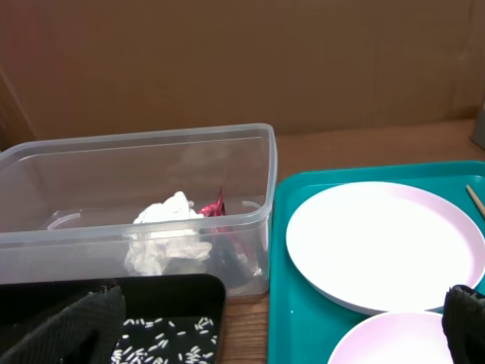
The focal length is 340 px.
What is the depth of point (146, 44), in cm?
55.4
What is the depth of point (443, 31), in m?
0.536
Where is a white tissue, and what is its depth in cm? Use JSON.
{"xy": [159, 246], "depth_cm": 25.3}
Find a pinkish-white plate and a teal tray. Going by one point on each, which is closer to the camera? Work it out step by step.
Pinkish-white plate: pixel (385, 245), depth ~ 33.9 cm
Teal tray: pixel (310, 322), depth ~ 27.4 cm
Compare the depths: 27.4 < 33.9
Closer: teal tray
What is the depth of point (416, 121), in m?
0.615
